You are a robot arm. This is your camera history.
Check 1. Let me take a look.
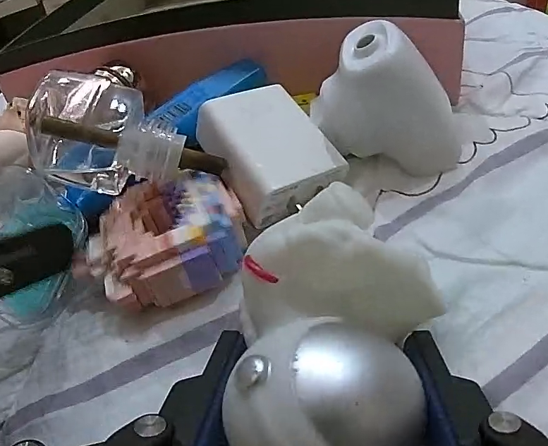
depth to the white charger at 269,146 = 15.7 centimeters
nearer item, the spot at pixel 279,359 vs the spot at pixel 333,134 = The spot at pixel 279,359
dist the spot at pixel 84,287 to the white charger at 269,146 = 8.7 centimeters
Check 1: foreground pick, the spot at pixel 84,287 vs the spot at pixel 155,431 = The spot at pixel 155,431
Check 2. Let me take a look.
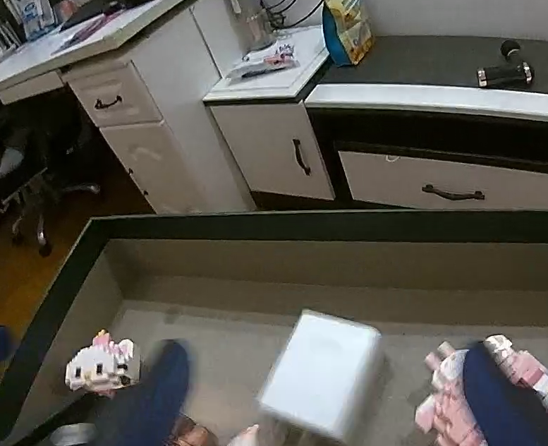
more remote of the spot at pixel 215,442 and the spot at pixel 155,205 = The spot at pixel 155,205
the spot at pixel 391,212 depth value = 18.1 centimeters
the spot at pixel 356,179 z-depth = 112.3 centimeters
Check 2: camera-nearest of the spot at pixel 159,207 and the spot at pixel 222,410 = The spot at pixel 222,410
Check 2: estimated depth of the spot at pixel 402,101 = 87.8 centimeters
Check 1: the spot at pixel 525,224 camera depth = 13.8 centimeters
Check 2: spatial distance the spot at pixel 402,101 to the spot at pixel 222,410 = 82.1 centimeters
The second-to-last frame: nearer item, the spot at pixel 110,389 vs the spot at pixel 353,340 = The spot at pixel 353,340
